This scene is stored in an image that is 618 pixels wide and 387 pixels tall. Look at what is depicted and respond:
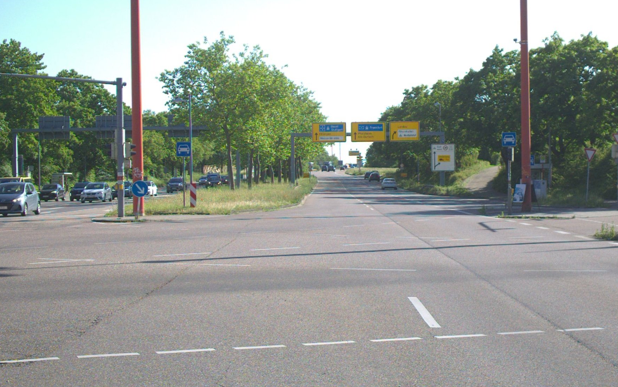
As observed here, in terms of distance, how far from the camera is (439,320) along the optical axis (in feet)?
43.4

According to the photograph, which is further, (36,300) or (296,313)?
(36,300)

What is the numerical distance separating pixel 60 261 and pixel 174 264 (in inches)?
88.2

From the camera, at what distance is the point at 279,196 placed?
201ft

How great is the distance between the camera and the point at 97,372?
969 centimetres

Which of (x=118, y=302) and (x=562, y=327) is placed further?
(x=118, y=302)

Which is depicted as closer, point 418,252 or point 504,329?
point 504,329

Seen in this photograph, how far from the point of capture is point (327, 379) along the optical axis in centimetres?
953

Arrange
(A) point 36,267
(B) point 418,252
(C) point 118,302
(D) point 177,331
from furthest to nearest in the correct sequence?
(B) point 418,252 → (A) point 36,267 → (C) point 118,302 → (D) point 177,331

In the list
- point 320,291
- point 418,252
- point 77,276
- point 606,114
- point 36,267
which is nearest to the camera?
point 320,291

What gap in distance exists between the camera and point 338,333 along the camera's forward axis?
12.2 m

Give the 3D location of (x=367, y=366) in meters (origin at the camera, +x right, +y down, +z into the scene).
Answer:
(0.49, 1.45, 10.11)

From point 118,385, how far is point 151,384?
0.26 meters

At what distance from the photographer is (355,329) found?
12351 mm

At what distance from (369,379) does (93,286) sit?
326 inches

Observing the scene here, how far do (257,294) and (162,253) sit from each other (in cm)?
887

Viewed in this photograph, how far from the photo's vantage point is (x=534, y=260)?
880 inches

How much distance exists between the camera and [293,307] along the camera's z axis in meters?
14.4

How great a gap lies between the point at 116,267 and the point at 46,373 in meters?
10.7

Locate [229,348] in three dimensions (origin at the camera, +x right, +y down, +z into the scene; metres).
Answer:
(-0.74, 1.43, 11.21)

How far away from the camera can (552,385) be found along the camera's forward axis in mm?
9201

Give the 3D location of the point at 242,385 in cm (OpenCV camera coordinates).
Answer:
(-52, 148, 935)

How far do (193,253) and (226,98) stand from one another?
54.8m
